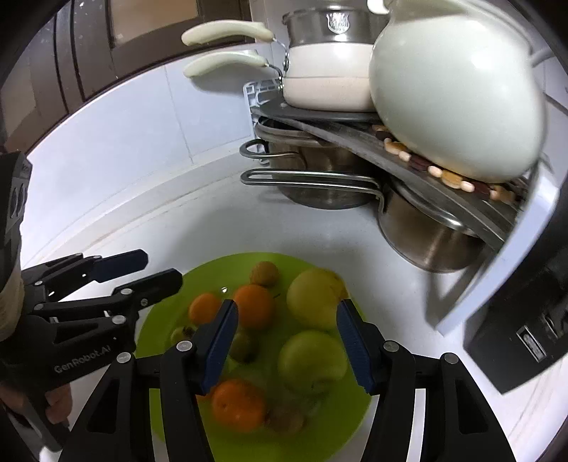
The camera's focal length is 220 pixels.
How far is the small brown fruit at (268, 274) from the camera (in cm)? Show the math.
Actual size ≈ 2.7 cm
Opposite edges: (251, 270), (279, 277)
Size in pixels = √((279 - 251)² + (277 - 270)²) = 29 px
Distance = focal length · actual size / size in pixels = 220 · 2.7 / 29 = 20.5 cm
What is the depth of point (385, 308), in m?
0.194
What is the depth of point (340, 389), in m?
0.138
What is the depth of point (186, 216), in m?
0.329
